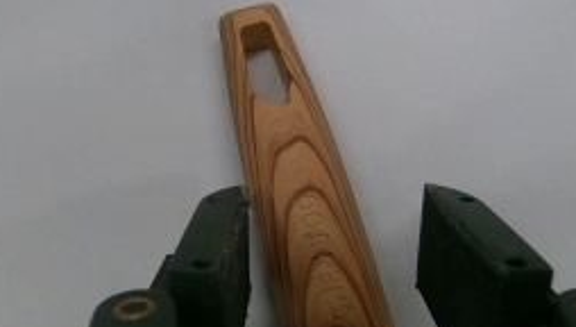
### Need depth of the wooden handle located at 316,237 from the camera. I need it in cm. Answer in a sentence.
The wooden handle located at 316,237 appears at a camera distance of 10.1 cm.

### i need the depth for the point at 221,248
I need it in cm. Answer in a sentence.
From the lens, the point at 221,248 is about 7.3 cm away.

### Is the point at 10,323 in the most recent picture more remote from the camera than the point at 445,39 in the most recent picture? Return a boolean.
False

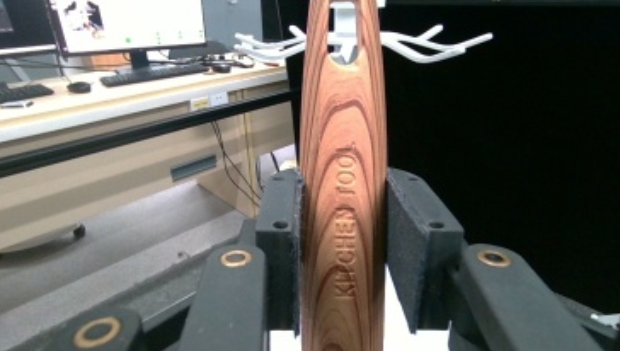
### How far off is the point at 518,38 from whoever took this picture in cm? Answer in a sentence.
The distance between the lens and the point at 518,38 is 77.8 cm.

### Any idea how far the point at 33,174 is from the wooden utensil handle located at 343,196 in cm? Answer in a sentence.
Between the point at 33,174 and the wooden utensil handle located at 343,196, the distance is 139.2 cm.

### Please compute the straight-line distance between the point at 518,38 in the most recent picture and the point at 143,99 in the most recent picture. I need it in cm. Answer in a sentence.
Taking depth into account, the point at 518,38 in the most recent picture and the point at 143,99 in the most recent picture are 112.8 cm apart.

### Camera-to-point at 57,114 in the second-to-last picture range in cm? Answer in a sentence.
Seen from the camera, the point at 57,114 in the second-to-last picture lies at a depth of 12.5 cm.

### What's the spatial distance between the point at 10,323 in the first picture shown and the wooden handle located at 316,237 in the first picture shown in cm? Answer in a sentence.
The wooden handle located at 316,237 in the first picture shown lies at a distance from the point at 10,323 in the first picture shown of about 7.5 cm.

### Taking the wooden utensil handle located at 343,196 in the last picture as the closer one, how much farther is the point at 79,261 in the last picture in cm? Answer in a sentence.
The range offset of the point at 79,261 in the last picture beyond the wooden utensil handle located at 343,196 in the last picture is 145.3 cm.

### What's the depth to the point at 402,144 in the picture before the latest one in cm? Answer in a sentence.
In camera coordinates, the point at 402,144 in the picture before the latest one has a depth of 12.6 cm.

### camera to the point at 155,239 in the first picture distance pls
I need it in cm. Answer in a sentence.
Along the camera's viewing axis, the point at 155,239 in the first picture is 11.8 cm out.

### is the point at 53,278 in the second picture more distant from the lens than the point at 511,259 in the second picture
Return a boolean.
True

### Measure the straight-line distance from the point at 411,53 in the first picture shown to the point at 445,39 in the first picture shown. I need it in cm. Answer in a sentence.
The straight-line distance between the point at 411,53 in the first picture shown and the point at 445,39 in the first picture shown is 1.0 cm.

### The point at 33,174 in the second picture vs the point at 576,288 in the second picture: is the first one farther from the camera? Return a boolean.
True

